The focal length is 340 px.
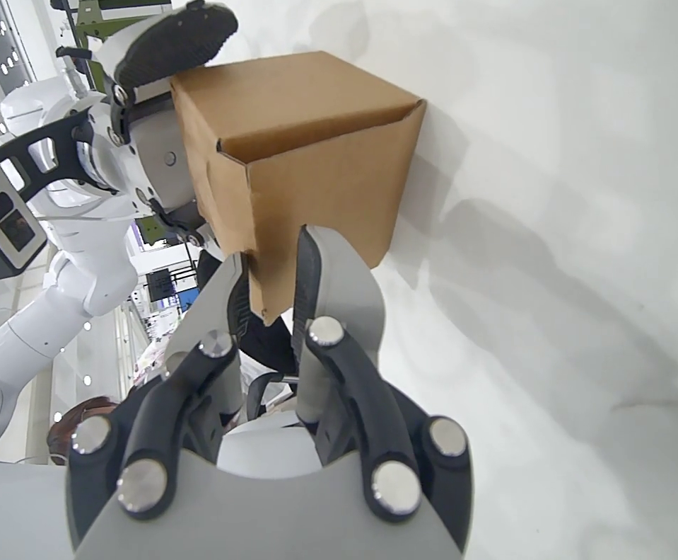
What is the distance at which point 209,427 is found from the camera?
3.09 inches

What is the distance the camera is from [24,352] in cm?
43.7

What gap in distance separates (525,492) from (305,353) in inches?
5.01

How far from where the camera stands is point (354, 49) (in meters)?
0.142

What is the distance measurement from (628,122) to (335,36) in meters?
0.128

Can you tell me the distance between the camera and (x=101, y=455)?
0.061 metres

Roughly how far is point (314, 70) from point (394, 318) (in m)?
0.134

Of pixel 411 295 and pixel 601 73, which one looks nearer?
pixel 601 73

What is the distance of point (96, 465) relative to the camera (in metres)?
0.060

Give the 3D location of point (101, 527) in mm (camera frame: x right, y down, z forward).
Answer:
(-38, 40, 50)

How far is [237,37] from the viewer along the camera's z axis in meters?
0.256

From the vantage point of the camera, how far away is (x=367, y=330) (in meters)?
0.096

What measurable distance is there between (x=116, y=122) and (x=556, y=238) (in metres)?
0.205

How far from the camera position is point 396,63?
124mm

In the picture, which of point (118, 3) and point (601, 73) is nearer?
point (601, 73)

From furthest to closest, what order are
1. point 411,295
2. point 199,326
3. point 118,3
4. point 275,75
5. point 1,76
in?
1. point 1,76
2. point 118,3
3. point 411,295
4. point 275,75
5. point 199,326

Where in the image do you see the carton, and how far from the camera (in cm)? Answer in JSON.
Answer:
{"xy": [324, 176], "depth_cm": 11.2}

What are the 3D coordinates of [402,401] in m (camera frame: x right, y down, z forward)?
(0.014, 0.028, 0.083)
